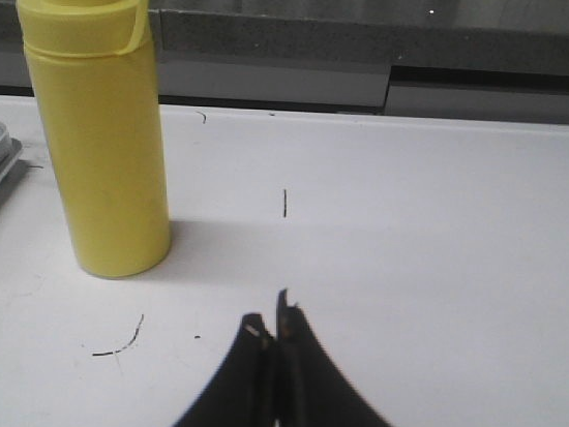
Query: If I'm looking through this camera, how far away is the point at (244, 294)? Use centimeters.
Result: 31.5 centimeters
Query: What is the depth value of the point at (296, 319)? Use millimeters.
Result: 109 millimeters
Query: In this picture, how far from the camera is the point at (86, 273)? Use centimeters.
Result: 31.8 centimeters
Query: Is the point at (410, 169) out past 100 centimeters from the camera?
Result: nope
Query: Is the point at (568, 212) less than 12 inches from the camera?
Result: nope
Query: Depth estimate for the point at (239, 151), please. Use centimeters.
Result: 45.7 centimeters
